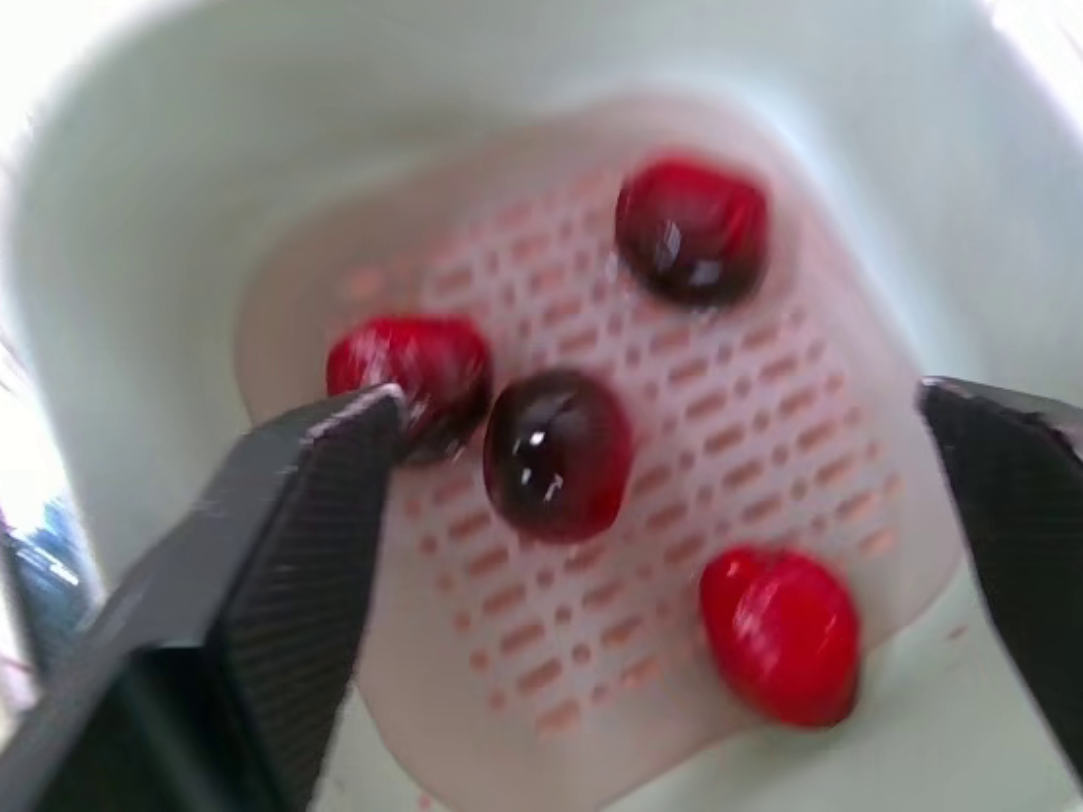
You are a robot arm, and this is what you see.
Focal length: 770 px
Operator: Depth estimate for the pinched cherry at column 558, row 460, please.
Robot: 13.5 cm
Operator: the pinched cherry at column 558, row 460, width
Robot: 2.7 cm
Operator: How far do you reckon the pinched cherry at column 558, row 460 is from the colander at column 396, row 121?
Robot: 6.8 cm
Operator: Say the depth of the colander.
Robot: 14.0 cm
